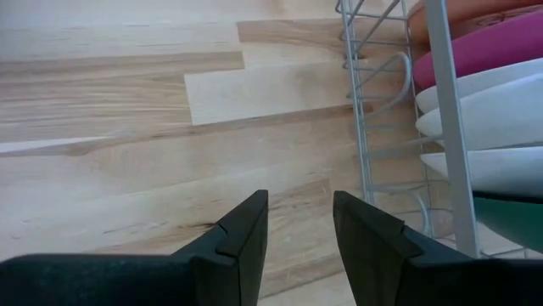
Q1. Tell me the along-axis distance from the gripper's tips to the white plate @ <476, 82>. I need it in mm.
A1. 77 mm forward.

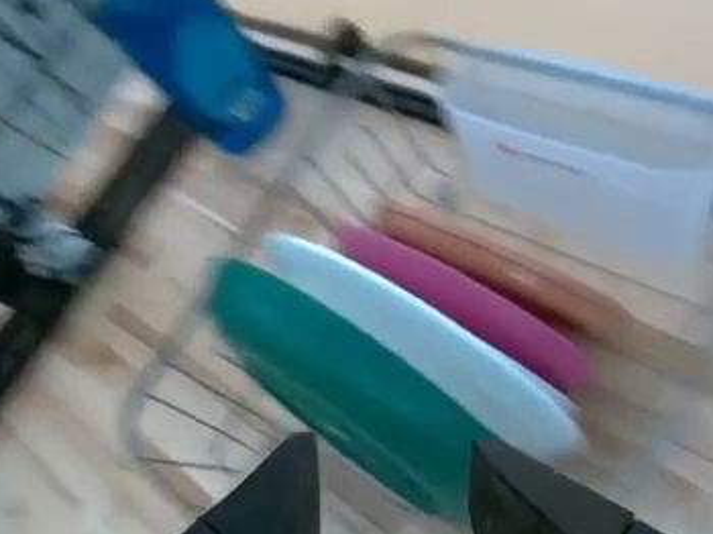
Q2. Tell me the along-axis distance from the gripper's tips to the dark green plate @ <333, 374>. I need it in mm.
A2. 188 mm forward.

